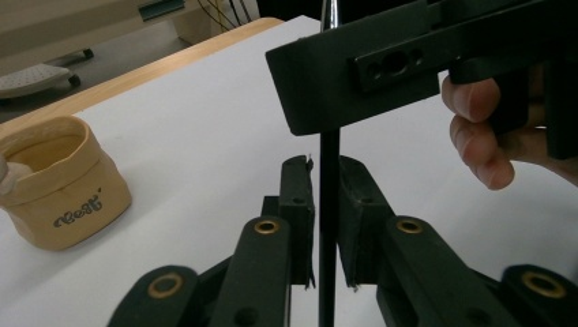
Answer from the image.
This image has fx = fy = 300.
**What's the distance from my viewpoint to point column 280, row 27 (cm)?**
52.1 centimeters

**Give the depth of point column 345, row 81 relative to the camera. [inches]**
2.4 inches

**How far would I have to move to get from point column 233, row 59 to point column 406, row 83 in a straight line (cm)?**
41.7 centimeters

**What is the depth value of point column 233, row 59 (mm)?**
450 millimeters

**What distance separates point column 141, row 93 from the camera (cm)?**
40.0 centimeters

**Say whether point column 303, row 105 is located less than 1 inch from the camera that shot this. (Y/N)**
N

